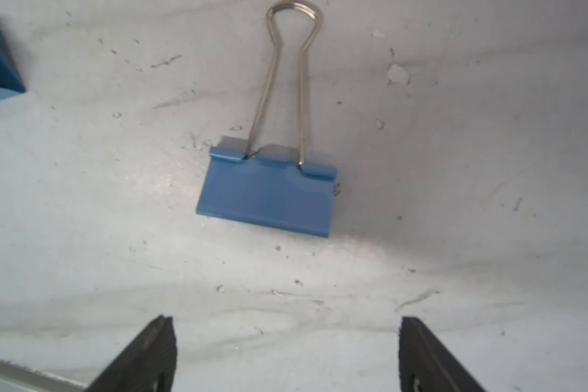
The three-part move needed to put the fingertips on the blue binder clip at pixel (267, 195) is 9 millimeters left, 22 millimeters up and 38 millimeters forward.
